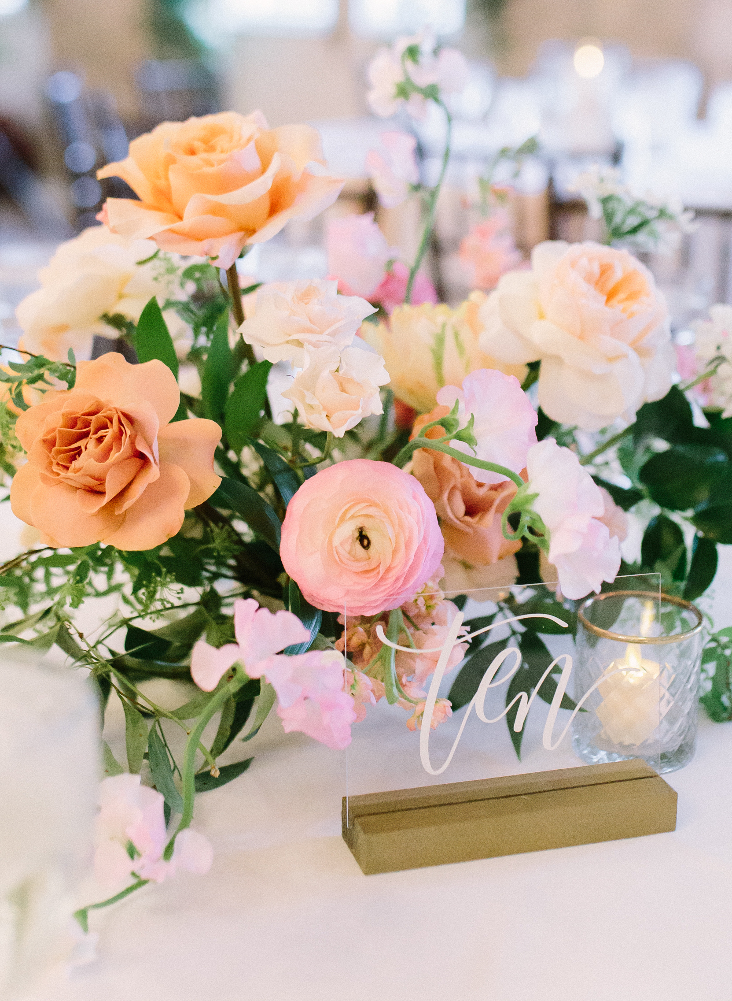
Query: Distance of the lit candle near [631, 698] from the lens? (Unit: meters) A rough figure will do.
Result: about 0.57 meters
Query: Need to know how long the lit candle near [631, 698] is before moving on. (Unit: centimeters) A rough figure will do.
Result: about 4 centimeters
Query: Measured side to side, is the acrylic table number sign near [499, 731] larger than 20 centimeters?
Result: no
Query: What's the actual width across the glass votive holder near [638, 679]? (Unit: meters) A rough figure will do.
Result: about 0.07 meters
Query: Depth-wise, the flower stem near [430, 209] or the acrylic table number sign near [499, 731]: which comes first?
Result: the acrylic table number sign
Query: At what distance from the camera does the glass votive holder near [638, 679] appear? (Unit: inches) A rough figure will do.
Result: about 22 inches
